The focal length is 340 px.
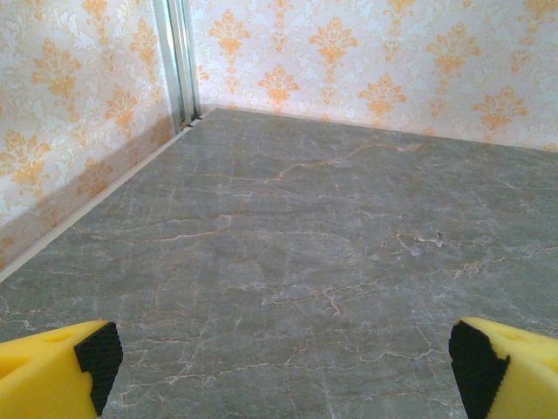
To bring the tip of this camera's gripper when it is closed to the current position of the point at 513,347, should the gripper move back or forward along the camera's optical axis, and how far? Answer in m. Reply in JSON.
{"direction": "back", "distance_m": 0.024}

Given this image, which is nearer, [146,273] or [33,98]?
[146,273]

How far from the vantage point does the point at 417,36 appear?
402mm

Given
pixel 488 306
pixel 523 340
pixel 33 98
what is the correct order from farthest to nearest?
pixel 33 98 → pixel 488 306 → pixel 523 340

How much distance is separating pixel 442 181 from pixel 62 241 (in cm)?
35.8

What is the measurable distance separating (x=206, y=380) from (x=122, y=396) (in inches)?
1.71

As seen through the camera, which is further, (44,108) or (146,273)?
(44,108)

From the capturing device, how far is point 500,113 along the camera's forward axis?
16.45 inches

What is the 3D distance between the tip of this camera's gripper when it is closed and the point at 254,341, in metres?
0.121

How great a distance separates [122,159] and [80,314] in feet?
0.883

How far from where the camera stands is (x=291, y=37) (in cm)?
44.6

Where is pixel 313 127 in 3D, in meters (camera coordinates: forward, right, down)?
(0.458, 0.052, -0.110)

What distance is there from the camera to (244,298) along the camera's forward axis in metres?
0.231

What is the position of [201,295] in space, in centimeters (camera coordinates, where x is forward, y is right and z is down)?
(23.2, -5.0, 5.8)

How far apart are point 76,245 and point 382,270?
23.9 cm

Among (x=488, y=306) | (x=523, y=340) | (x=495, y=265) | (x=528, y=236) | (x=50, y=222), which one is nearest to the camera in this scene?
(x=523, y=340)

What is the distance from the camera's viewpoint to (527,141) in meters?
0.426

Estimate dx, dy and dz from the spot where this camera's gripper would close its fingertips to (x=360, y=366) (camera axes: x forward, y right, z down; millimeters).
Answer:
(99, 47, 53)

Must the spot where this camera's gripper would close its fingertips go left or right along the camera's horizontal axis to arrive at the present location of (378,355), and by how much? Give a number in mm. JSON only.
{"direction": "right", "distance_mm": 59}

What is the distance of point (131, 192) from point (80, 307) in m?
0.136

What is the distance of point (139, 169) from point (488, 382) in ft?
1.176

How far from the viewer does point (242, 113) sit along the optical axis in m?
0.496

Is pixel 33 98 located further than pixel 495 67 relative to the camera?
No

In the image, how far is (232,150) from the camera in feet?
1.325

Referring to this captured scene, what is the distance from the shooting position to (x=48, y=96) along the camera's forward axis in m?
0.323

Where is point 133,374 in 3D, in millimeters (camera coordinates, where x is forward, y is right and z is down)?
(188, -78, 91)

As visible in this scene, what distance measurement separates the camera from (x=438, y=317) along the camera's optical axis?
0.219m
